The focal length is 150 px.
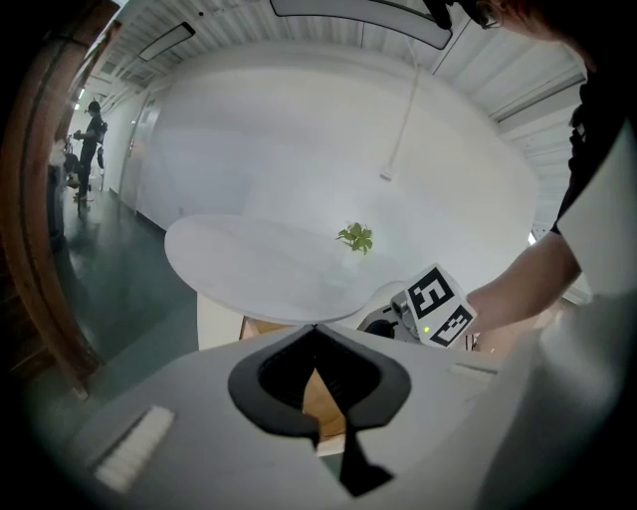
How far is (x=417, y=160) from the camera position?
0.94 m

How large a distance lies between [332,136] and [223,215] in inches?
40.06

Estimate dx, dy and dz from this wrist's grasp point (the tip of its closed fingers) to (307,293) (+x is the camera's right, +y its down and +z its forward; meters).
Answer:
(-0.023, 0.014, 0.133)

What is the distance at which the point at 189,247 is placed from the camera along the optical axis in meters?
0.22

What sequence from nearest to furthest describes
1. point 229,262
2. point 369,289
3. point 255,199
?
point 229,262, point 369,289, point 255,199

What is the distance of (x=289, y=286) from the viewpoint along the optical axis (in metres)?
0.24

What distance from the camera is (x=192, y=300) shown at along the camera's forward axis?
1071mm

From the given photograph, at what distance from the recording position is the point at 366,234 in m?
0.43

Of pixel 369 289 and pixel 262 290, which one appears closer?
pixel 262 290

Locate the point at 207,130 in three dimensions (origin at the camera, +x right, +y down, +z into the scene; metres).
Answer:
(-1.101, -1.234, 1.065)

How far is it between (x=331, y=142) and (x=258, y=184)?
0.68m

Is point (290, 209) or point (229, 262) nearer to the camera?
point (229, 262)

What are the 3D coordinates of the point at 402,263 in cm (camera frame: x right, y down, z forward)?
(70.6, 9.0, 112.5)

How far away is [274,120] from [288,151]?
1.146 ft

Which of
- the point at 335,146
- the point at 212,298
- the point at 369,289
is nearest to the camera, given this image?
the point at 212,298

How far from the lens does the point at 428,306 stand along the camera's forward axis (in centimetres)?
14.5

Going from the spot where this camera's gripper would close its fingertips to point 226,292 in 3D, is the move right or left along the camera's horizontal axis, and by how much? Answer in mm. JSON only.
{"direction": "left", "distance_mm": 119}

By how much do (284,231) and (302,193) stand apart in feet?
1.99

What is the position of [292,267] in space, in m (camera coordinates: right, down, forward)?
(-0.052, 0.032, 0.319)

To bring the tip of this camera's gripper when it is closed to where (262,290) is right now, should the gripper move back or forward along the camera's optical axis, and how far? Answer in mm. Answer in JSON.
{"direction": "forward", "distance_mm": 93}

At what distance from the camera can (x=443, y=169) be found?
918 millimetres

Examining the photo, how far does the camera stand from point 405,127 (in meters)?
0.89

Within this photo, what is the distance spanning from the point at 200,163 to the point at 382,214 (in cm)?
176.9

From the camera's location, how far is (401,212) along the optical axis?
1.04m

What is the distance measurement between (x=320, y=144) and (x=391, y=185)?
0.62 meters

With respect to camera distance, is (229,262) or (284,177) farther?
(284,177)

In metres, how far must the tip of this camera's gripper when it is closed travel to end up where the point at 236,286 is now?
0.14
